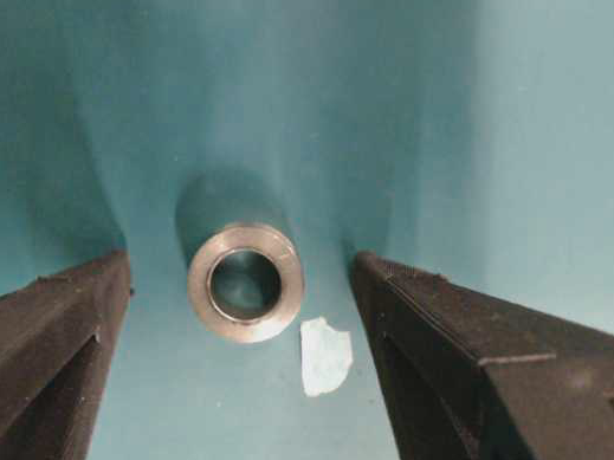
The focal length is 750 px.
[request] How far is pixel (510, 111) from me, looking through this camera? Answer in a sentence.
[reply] The camera is separated from pixel (510, 111) by 16.1 cm.
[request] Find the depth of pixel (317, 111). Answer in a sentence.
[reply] In this image, the depth of pixel (317, 111) is roughly 15.8 cm.
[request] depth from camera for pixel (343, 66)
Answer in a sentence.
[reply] In camera coordinates, pixel (343, 66) has a depth of 15.7 cm.
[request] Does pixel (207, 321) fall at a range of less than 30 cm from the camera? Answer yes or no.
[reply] Yes
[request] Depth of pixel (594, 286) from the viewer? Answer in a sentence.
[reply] The distance from the camera to pixel (594, 286) is 16.7 cm.
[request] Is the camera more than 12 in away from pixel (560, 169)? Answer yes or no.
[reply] No
